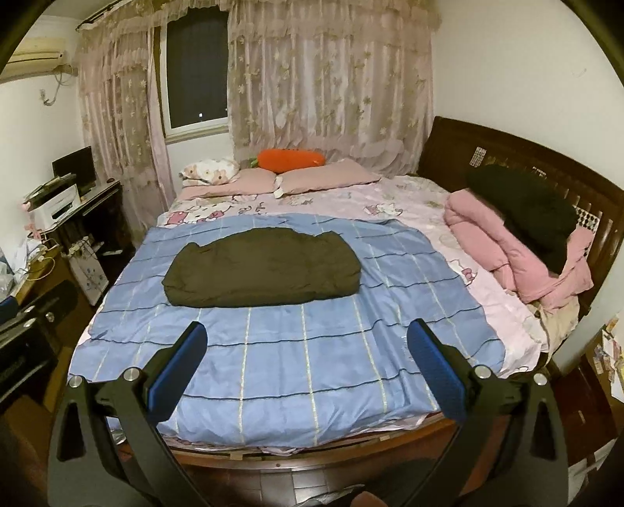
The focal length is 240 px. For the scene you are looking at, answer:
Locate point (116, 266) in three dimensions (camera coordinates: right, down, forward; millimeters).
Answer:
(-1708, 108, 1620)

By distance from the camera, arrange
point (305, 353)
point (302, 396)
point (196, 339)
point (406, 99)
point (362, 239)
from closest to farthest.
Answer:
point (196, 339) → point (302, 396) → point (305, 353) → point (362, 239) → point (406, 99)

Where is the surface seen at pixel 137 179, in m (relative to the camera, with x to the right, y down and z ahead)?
(-1.382, -0.603, 1.503)

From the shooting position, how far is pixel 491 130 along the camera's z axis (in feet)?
3.510

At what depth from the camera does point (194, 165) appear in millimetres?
1403

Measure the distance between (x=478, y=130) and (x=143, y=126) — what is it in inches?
97.08

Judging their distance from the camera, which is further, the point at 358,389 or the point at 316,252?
the point at 316,252

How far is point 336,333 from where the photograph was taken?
0.604 metres

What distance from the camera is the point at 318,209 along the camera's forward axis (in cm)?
126.7

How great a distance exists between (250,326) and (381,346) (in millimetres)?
352

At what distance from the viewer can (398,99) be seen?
1553 mm

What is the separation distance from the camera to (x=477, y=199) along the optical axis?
2.760 feet

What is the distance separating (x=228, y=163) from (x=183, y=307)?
1.118m

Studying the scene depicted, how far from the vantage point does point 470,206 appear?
2.847 ft

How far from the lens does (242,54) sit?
1.222 metres

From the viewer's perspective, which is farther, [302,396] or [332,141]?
[332,141]

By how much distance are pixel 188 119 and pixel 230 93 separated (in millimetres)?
453
